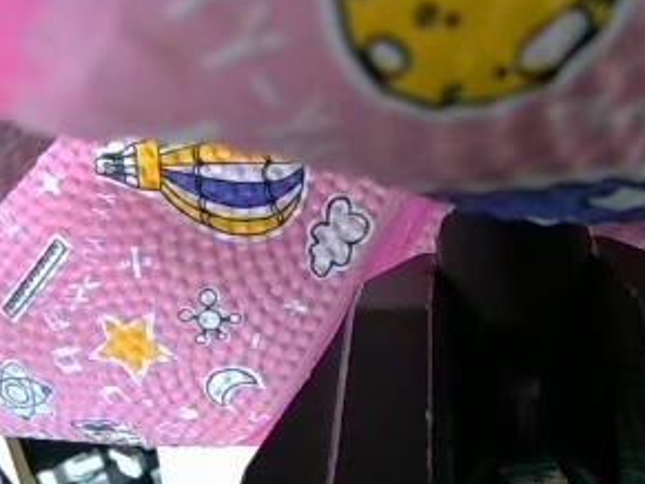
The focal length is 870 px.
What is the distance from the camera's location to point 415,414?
0.066m

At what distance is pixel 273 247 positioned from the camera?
12.5cm

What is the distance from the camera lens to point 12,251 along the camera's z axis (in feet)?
0.428

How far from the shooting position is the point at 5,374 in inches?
5.45

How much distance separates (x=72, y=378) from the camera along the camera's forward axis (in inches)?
5.42

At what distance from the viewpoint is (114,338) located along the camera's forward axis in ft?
0.437

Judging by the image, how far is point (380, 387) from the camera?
70mm

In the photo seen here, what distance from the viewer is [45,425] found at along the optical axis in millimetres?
145

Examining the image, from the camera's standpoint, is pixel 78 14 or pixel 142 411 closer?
pixel 78 14

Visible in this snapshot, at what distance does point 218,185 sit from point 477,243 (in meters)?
0.050

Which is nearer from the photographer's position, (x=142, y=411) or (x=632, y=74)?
(x=632, y=74)

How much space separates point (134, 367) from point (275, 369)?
2.2 centimetres

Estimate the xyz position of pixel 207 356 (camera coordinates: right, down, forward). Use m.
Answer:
(-0.017, 0.017, 0.133)

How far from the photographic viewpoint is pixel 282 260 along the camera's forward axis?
4.95 inches

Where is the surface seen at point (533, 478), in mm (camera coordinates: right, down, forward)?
(20, 22, 79)

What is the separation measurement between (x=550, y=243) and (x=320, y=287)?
50 millimetres

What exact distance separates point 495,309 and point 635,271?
14 mm

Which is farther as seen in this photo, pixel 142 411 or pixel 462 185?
pixel 142 411

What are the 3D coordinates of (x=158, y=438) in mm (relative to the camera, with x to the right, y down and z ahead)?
(-26, 32, 145)

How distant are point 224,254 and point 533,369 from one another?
60 mm
